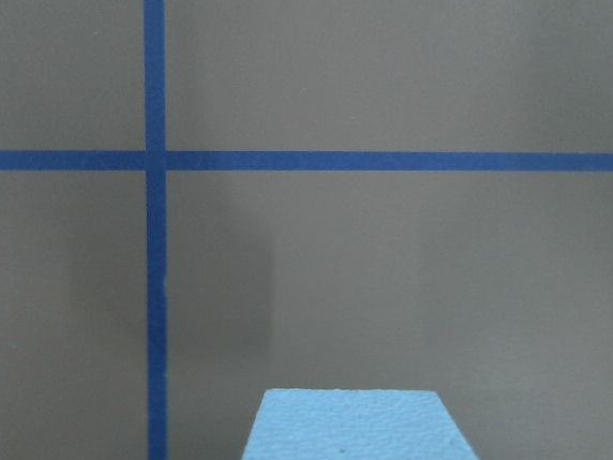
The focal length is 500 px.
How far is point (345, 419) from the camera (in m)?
0.14
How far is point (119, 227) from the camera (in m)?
0.25
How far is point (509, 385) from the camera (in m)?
0.28
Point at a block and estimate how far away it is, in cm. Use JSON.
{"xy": [309, 431], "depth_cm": 13.7}
